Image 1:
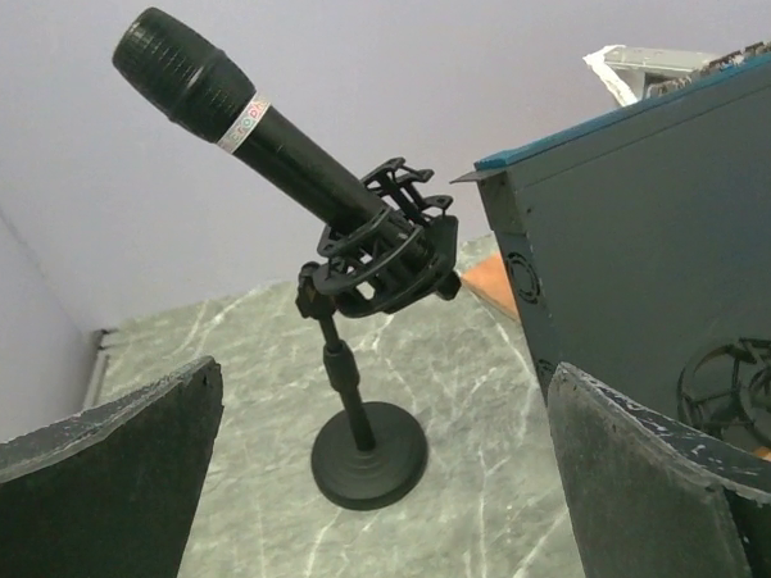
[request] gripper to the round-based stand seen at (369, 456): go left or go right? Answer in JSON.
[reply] {"value": "left"}
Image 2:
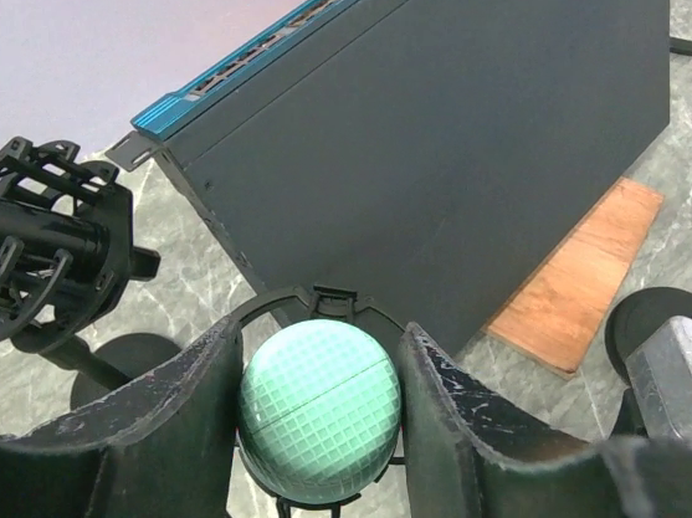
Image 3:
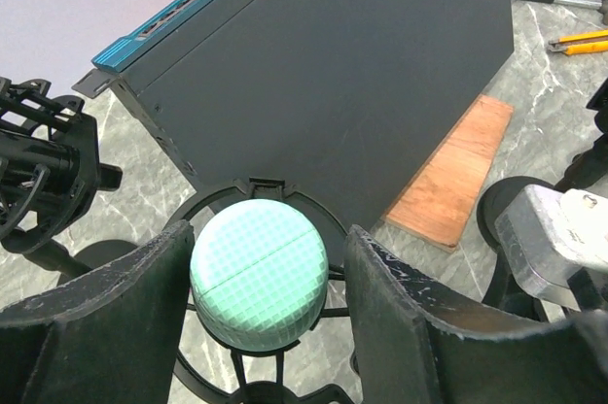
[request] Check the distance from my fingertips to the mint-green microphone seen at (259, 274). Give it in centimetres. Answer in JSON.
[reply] {"value_cm": 3.8}
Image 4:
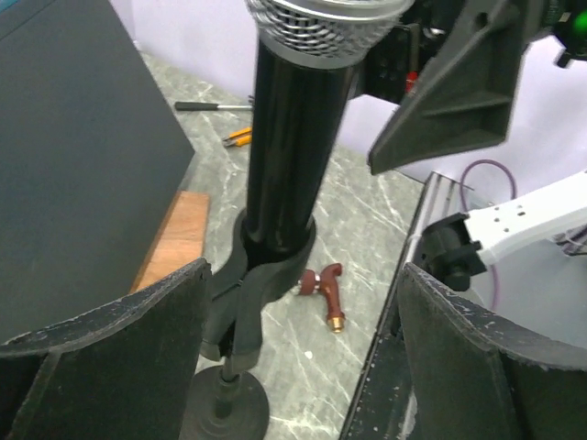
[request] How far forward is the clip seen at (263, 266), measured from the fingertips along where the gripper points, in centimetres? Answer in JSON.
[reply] {"value_cm": 3.4}
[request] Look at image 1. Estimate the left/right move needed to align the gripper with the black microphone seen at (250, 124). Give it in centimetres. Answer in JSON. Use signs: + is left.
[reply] {"left_cm": 7.8}
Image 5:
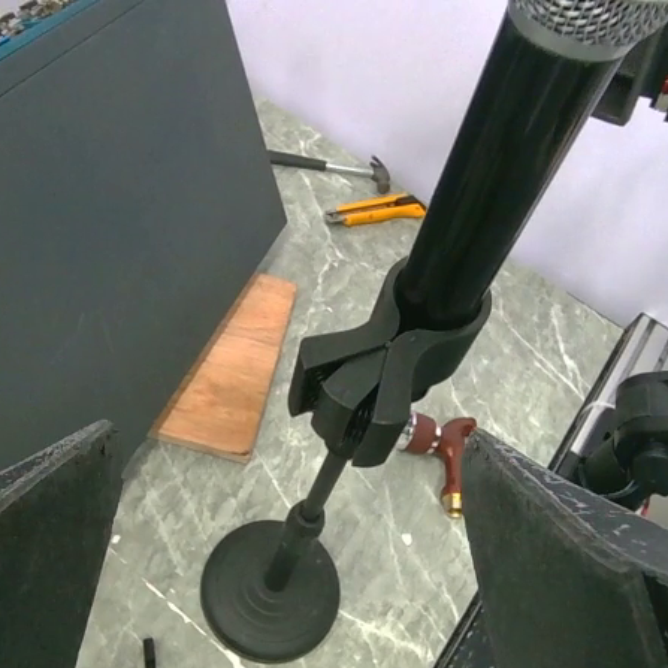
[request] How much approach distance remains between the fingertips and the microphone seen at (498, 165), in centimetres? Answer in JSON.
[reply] {"value_cm": 9.9}
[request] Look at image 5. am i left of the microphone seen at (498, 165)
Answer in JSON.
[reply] {"value": true}
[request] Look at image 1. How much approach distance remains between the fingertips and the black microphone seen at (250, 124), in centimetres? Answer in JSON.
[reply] {"value_cm": 17.5}
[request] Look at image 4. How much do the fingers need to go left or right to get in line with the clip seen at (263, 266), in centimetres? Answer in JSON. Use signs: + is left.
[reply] {"left_cm": 2.5}
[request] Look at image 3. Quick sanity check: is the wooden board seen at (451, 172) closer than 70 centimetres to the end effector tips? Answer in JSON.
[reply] {"value": true}
